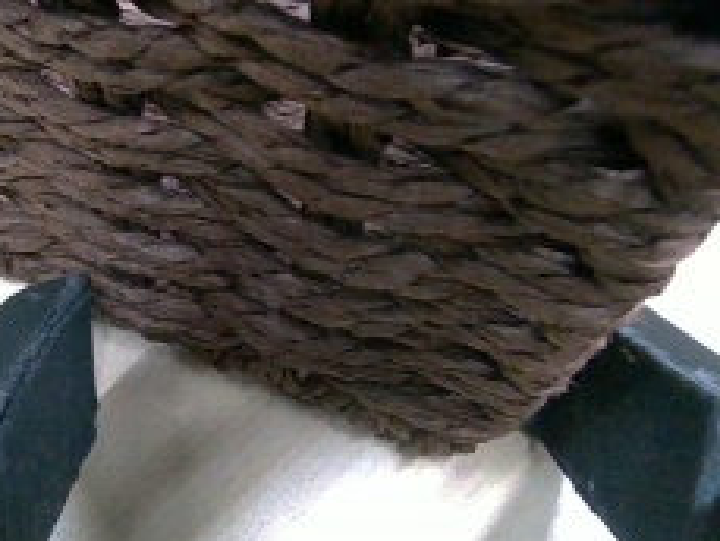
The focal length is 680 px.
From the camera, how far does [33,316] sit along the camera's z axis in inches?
2.88

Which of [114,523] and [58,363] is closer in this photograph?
[58,363]

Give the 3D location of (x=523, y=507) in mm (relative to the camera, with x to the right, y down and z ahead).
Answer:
(24, 35, 105)

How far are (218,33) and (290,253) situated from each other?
25mm

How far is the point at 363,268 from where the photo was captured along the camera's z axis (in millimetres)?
68

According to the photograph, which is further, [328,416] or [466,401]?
[328,416]

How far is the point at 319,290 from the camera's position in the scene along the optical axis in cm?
7.3

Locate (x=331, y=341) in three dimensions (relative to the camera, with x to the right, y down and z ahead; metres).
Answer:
(-0.003, 0.008, 0.079)

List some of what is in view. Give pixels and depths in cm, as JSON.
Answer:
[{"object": "woven wall", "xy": [344, 215], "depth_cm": 6.3}]

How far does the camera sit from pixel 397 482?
0.104 meters

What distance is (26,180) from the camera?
2.94 inches

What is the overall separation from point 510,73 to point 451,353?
0.110 feet

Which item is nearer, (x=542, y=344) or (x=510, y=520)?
(x=542, y=344)

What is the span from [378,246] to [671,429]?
0.113 feet

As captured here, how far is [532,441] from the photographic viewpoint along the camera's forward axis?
0.110 meters

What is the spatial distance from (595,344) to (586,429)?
0.77 inches

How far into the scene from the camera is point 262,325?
0.080 metres

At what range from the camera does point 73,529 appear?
94 millimetres
